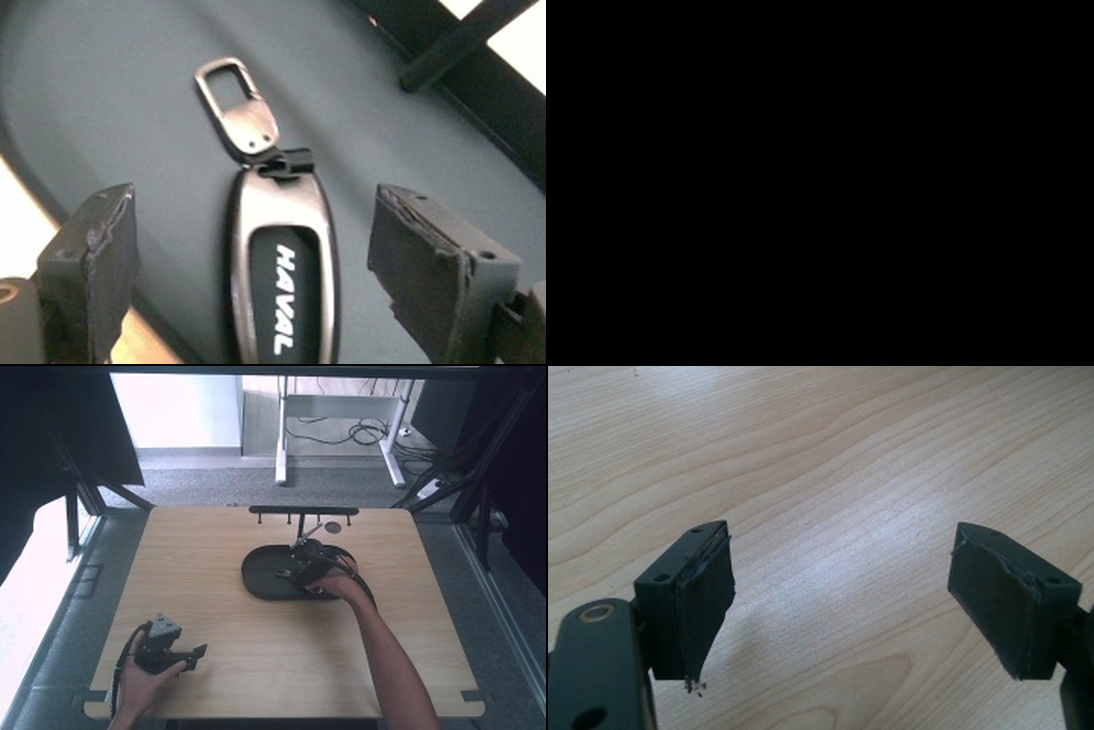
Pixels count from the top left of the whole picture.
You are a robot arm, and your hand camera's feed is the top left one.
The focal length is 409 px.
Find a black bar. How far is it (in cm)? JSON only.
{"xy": [477, 21], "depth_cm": 13.3}
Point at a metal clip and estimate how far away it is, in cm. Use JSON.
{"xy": [237, 107], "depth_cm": 16.9}
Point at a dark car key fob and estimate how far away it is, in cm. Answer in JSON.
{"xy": [284, 301], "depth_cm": 13.4}
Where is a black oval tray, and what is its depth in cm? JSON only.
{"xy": [104, 49], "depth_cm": 17.2}
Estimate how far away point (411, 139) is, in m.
0.173
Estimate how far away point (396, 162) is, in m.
0.171
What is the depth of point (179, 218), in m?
0.161
